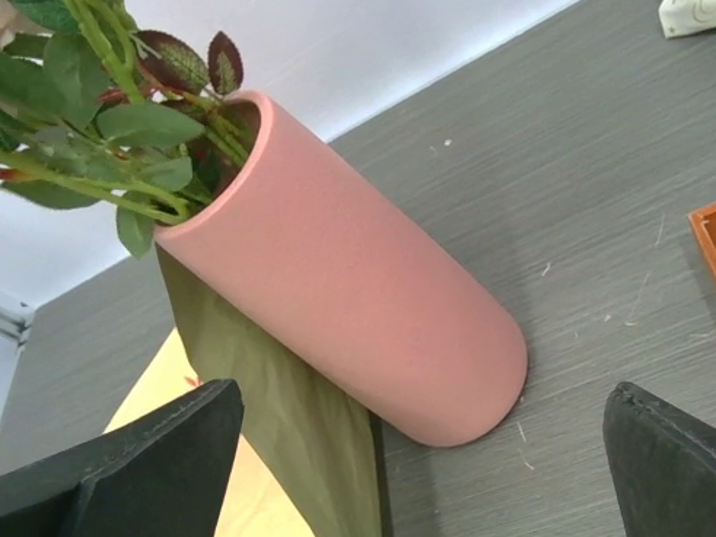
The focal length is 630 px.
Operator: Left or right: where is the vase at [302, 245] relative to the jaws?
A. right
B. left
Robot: B. left
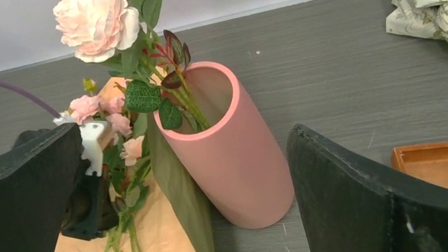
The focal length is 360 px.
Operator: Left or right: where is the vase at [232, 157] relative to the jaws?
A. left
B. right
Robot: B. right
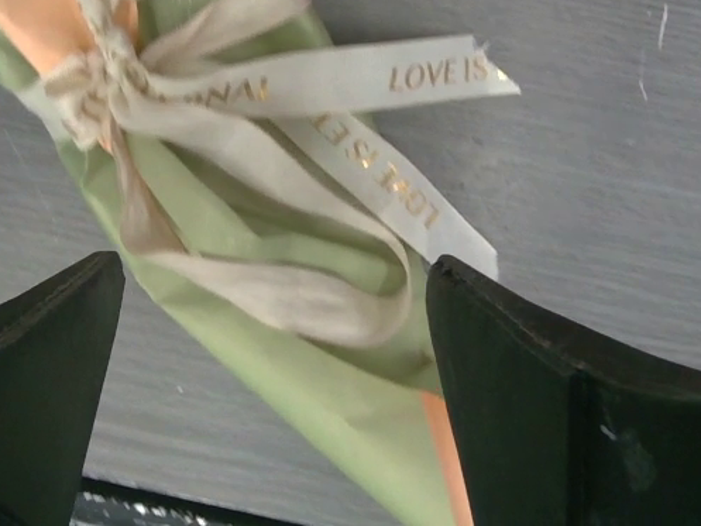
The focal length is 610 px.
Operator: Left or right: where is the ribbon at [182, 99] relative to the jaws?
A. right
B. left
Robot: B. left
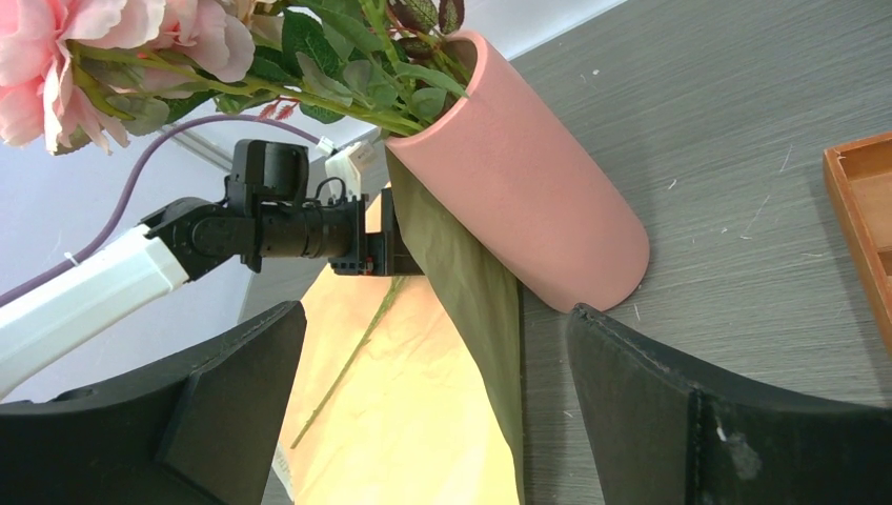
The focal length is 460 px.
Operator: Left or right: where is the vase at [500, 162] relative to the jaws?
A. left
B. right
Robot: B. right
